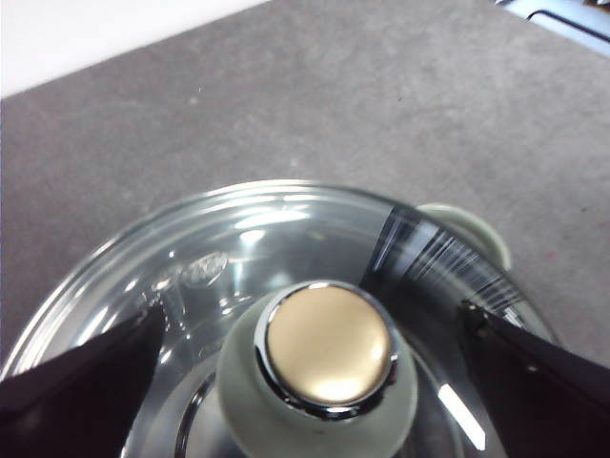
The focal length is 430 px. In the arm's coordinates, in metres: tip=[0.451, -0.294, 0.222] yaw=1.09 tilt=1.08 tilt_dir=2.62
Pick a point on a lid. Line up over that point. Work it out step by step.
Lid: pixel (238, 248)
Spot straight below the gripper: (308, 336)
Offset right in the image ≈ -0.035 m
Offset up in the image ≈ 0.085 m
Image right, in the arm's axes = (cos(yaw), sin(yaw)) = (cos(1.09), sin(1.09)) = (0.462, 0.887)
Image up, in the arm's axes = (-sin(yaw), cos(yaw)) = (-0.887, 0.462)
Move = offset right × image right + offset up × image up = -0.035 × (0.462, 0.887) + 0.085 × (-0.887, 0.462) = (-0.092, 0.008) m
Goal = tip + move = (0.451, -0.294) + (-0.092, 0.008) = (0.359, -0.286) m
Length of the move = √((-0.092)² + 0.008²) = 0.092 m
Already lined up (within 0.02 m)? 0.092 ≥ 0.02, so no
